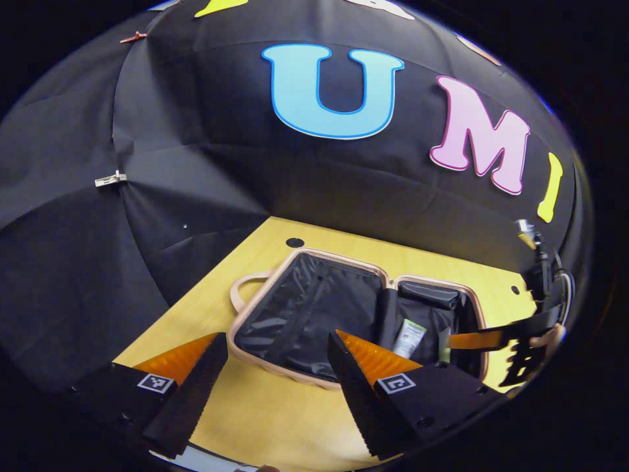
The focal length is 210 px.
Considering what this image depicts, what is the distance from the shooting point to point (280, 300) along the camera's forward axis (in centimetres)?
37.4

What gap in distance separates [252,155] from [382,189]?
0.384 metres

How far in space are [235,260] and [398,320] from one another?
17.34 inches

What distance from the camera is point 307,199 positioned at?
651mm

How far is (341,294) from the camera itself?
406 mm

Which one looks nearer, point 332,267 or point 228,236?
point 332,267

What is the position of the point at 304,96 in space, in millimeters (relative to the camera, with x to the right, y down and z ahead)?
(-4, -368, 390)

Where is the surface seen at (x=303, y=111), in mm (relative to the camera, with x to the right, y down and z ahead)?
(-11, -335, 417)

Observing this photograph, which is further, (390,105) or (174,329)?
(390,105)

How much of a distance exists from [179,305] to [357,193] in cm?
55.2

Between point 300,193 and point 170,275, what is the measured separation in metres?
0.562

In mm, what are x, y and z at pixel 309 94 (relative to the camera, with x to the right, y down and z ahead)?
(7, -371, 385)

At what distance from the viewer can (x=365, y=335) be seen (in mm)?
321

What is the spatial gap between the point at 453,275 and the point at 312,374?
1.868 feet

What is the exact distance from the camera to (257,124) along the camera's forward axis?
1.535 feet

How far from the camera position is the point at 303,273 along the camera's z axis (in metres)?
0.456

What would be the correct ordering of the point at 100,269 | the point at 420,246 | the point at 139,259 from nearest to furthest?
the point at 100,269, the point at 139,259, the point at 420,246

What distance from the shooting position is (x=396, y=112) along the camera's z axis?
384 millimetres

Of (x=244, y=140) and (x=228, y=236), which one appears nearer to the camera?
(x=244, y=140)

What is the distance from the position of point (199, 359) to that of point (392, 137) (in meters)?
0.554

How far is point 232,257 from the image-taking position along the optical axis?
0.539 meters

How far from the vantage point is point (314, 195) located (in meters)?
0.630

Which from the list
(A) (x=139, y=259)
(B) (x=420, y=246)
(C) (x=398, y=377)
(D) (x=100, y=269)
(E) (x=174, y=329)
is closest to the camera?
(C) (x=398, y=377)
